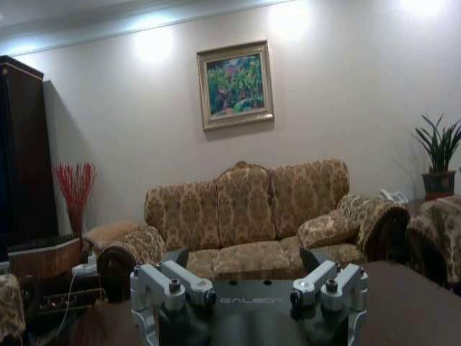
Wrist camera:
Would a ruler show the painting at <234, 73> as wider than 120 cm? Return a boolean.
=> false
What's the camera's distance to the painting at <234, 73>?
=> I'd say 261.2 cm.
